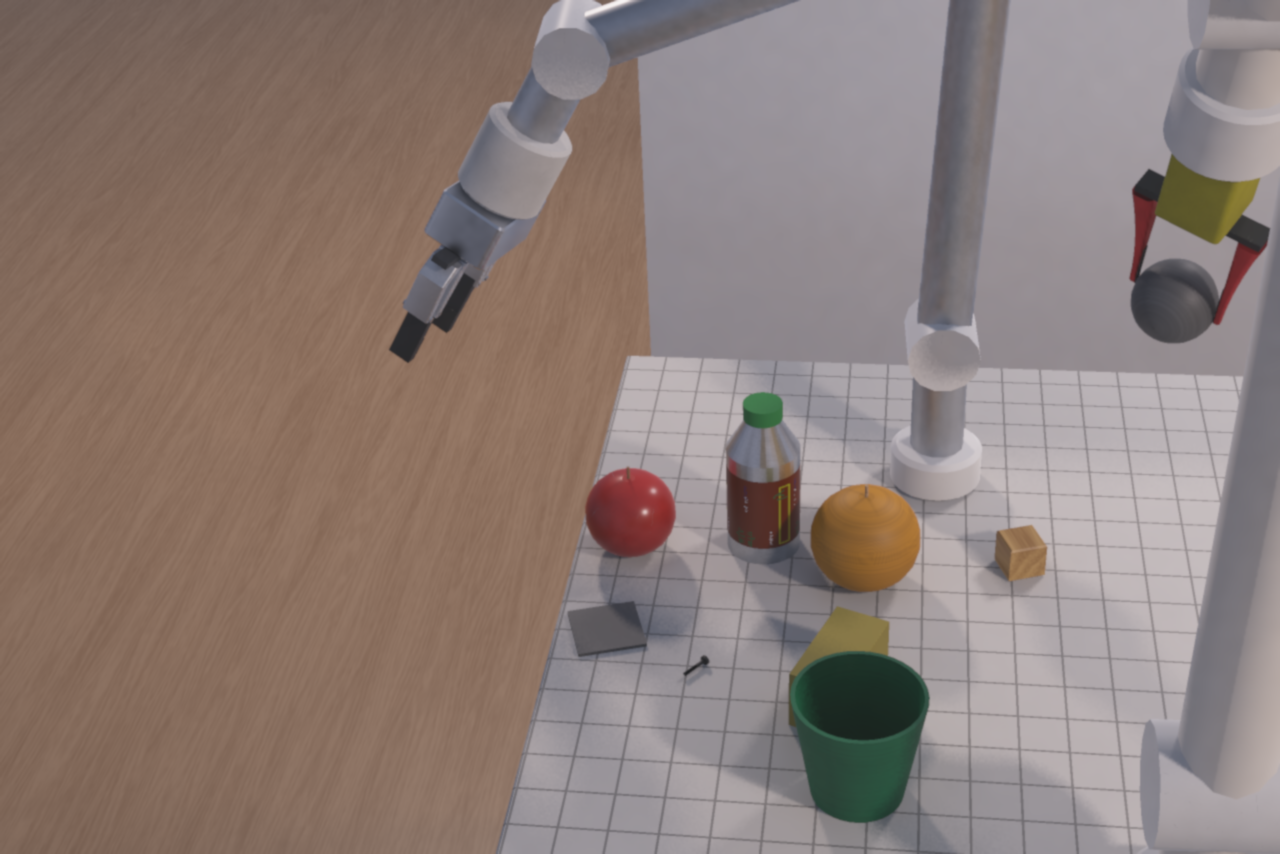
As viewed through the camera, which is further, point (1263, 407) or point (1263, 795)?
point (1263, 795)

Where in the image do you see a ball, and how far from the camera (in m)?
[1174, 300], 1.238 m

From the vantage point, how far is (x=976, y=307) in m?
1.901

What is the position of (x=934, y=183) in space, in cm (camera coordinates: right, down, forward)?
(21.7, -17.9, 139.7)

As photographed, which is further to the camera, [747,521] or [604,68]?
[747,521]

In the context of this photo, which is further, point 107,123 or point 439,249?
point 107,123

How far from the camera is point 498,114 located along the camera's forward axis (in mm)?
1399

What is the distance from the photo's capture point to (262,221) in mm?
3832

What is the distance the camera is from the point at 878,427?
63.70 inches

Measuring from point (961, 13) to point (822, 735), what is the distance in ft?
1.667

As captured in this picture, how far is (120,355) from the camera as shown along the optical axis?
11.195 ft

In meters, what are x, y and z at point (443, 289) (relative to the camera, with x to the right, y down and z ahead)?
(-0.147, -0.103, 1.422)

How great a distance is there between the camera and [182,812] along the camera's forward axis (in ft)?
8.013

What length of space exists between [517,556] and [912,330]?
147.7cm

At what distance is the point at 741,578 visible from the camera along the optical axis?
1453 millimetres

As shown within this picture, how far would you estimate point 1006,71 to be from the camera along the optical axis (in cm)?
176.0

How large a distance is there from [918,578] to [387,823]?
1.170 meters

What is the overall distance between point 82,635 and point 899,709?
1796mm

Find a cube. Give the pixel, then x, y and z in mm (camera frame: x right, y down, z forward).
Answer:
[1020, 552], at (285, 94, 1421)
